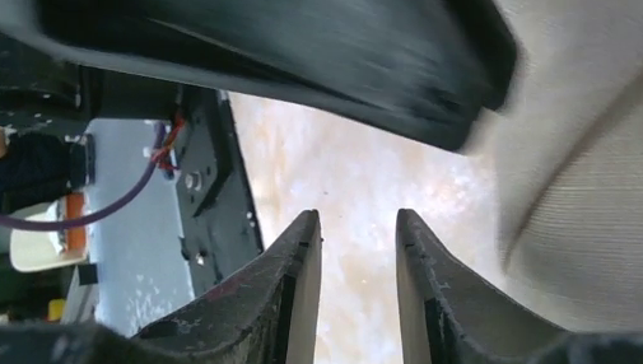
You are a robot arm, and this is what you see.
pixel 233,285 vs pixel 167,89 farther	pixel 167,89
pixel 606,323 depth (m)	0.134
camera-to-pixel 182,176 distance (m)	0.415
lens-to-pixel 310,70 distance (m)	0.095
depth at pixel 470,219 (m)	0.175
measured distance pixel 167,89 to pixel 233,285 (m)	0.322
